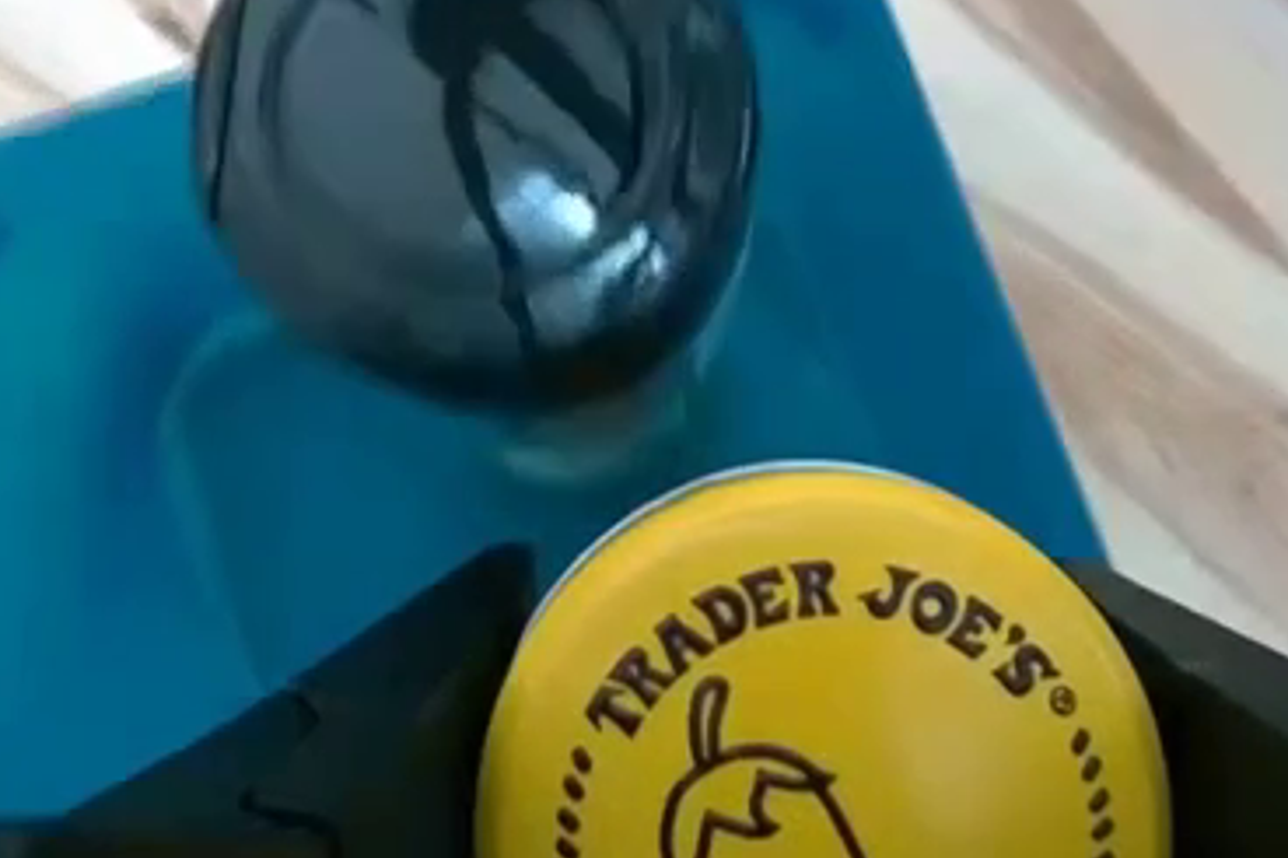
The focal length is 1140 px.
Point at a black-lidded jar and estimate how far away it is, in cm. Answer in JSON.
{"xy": [481, 71], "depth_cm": 8.4}
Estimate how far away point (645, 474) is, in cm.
18.9
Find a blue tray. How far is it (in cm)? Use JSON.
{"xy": [152, 495], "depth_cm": 18.4}
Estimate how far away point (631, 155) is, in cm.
8.3
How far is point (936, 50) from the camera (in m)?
0.200
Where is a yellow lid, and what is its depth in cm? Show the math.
Location: (820, 793)
Opposite edges: (488, 746), (1157, 751)
Size in pixels = √((1157 - 488)² + (751 - 746)²) = 669 px
True size ≈ 4.5 cm
Depth = focal length × true size / size in pixels = 1140 × 4.5 / 669 = 7.7 cm
